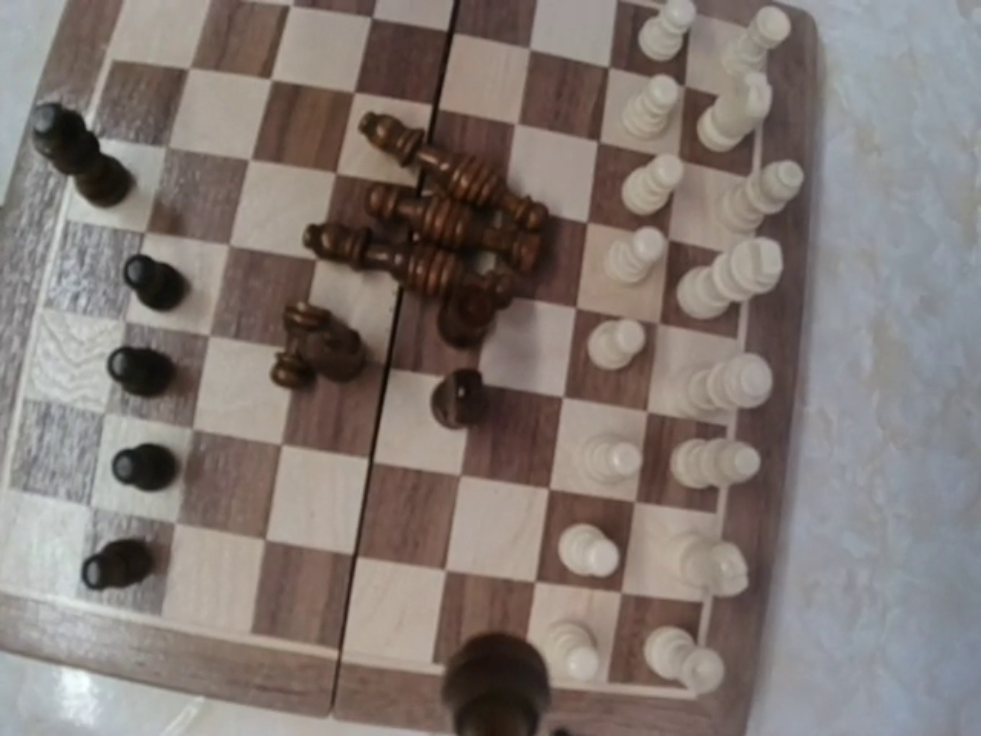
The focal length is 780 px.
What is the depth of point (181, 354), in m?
0.245
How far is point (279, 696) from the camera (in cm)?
23.5
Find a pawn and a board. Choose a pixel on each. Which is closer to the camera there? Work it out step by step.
Pawn: at (155, 282), depth: about 22.4 cm
Board: at (468, 509), depth: about 25.0 cm
Comparison: 22.4 < 25.0
Closer to the camera: pawn
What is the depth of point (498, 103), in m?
0.268
